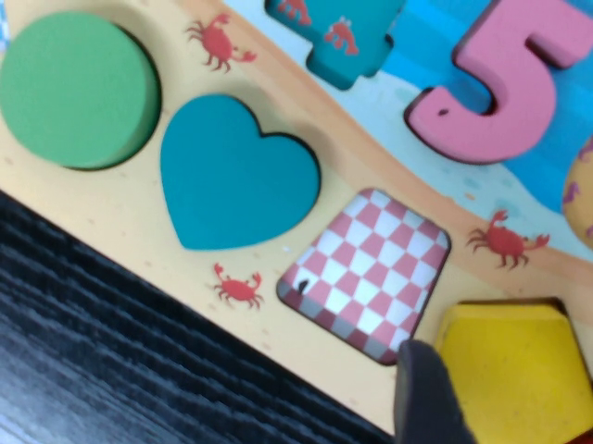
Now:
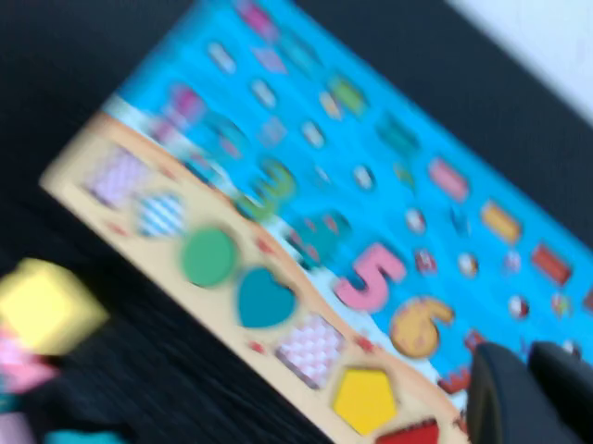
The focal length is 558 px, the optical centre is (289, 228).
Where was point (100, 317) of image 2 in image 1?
out of view
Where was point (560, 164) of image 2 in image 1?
out of view
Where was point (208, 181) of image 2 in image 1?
out of view
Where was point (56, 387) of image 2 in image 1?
out of view
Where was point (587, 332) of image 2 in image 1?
out of view
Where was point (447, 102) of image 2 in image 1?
out of view
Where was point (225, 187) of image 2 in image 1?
out of view
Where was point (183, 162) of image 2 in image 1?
out of view
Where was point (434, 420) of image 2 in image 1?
out of view
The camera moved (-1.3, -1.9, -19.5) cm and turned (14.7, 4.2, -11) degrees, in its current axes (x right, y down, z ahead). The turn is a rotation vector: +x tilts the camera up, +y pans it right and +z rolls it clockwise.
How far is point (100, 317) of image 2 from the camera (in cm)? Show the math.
In image 1: out of view, so can't triangulate
Depth ≈ 33.3 cm
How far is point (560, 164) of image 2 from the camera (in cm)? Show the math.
In image 1: out of view, so can't triangulate
Depth ≈ 34.8 cm
